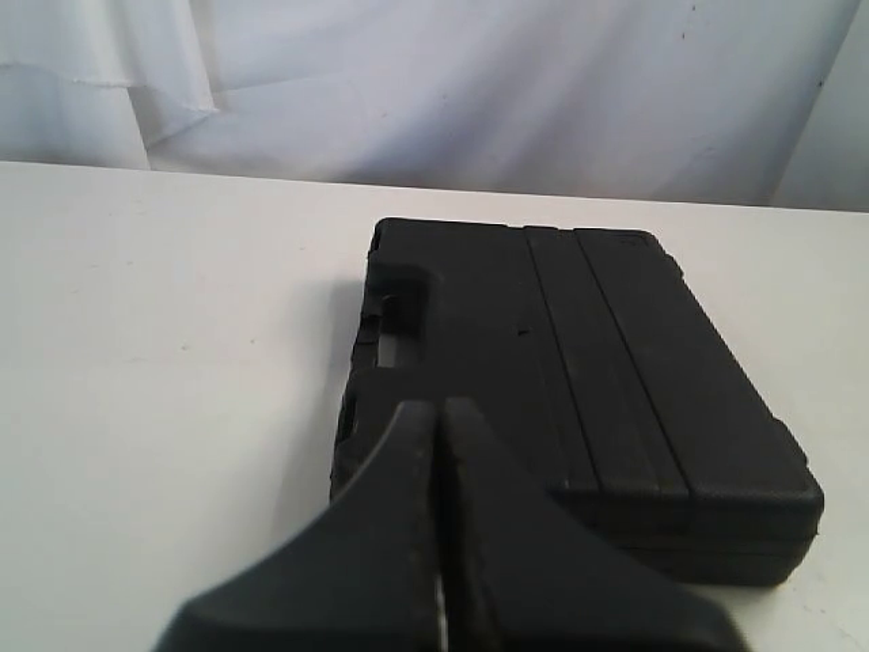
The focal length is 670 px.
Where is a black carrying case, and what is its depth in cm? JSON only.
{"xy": [584, 347], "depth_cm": 36.5}
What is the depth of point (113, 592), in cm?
29.4
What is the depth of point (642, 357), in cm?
36.0
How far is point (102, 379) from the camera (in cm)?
41.4
